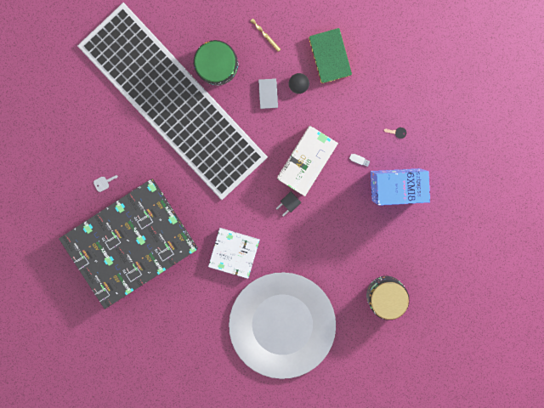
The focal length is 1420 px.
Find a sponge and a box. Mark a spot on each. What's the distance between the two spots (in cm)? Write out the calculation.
Sponge: at (330, 55), depth ~ 290.6 cm
Box: at (400, 186), depth ~ 277.2 cm
Gap in the image plane ~ 29.9 cm
Depth gap = 290.6 - 277.2 = 13.4 cm
Total distance = sqrt(gap in the image plane**2 + depth gap**2) = sqrt(29.9**2 + 13.4**2) = 32.8 cm
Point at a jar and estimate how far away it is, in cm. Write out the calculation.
Position in the image: (216, 62)
Edges: (200, 47), (231, 78)
Size in the image = sqrt((231 - 200)**2 + (78 - 47)**2) = 44 px
Physical size ~ 8.7 cm
Depth = focal length * physical size / size in the image = 1420 * 8.7 / 44 = 280.8 cm
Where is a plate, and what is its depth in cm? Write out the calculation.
Position in the image: (282, 325)
Edges: (229, 325), (335, 325)
Size in the image = 335 - 229 = 106 px
Physical size ~ 21.9 cm
Depth = focal length * physical size / size in the image = 1420 * 21.9 / 106 = 293.4 cm
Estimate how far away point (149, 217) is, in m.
2.895
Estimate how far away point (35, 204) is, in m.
2.955
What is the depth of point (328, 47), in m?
2.905
